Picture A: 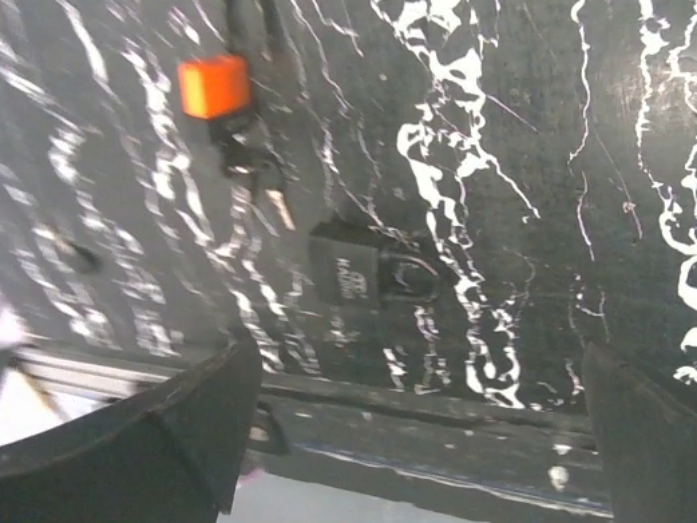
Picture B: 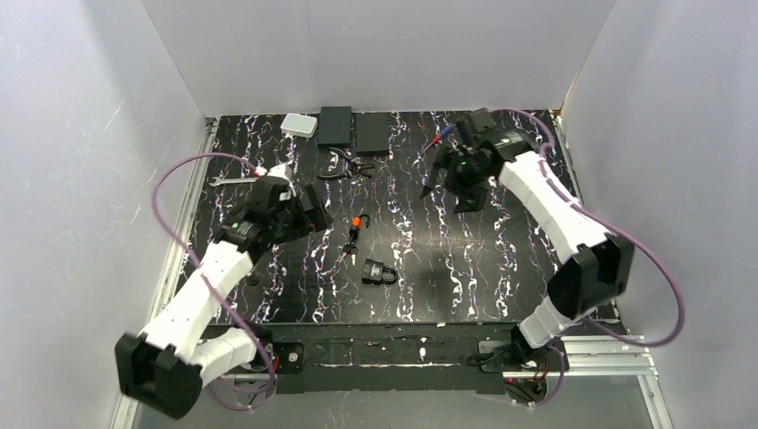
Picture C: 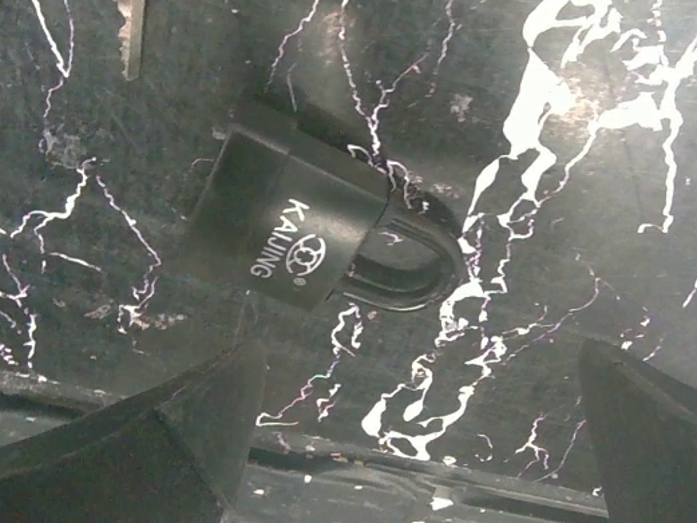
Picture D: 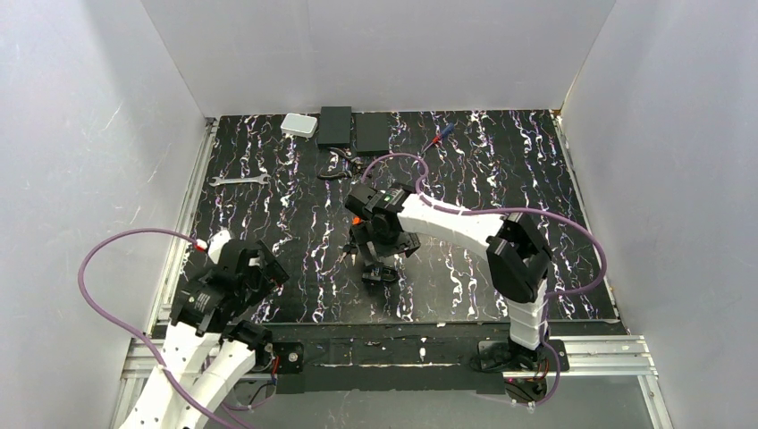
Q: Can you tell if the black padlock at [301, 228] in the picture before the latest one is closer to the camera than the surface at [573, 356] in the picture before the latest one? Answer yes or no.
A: yes
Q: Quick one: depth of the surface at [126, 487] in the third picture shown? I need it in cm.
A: 8.8 cm from the camera.
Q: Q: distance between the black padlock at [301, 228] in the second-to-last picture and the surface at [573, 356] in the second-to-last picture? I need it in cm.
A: Approximately 13.0 cm.
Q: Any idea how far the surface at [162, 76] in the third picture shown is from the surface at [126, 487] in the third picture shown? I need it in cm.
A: Looks like 12.5 cm.
